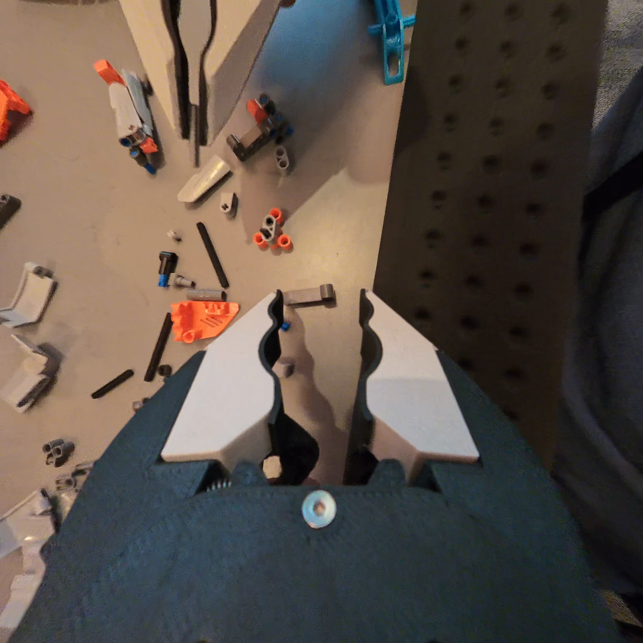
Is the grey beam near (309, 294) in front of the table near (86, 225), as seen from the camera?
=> Yes
